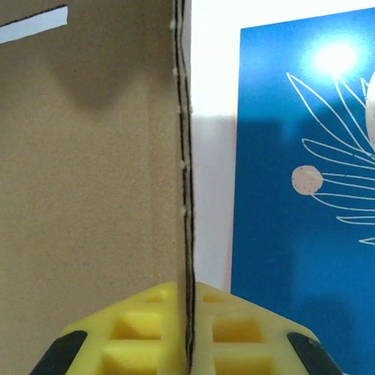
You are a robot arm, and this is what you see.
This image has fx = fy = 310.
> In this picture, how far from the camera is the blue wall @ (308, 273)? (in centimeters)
37.6 cm
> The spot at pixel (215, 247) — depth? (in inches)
16.6 in
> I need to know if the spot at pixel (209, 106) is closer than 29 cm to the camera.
no
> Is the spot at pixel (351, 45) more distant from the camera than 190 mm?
yes
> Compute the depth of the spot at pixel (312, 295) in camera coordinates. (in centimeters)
37.5 cm
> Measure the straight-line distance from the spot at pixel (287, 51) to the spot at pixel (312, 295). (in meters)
0.298 m
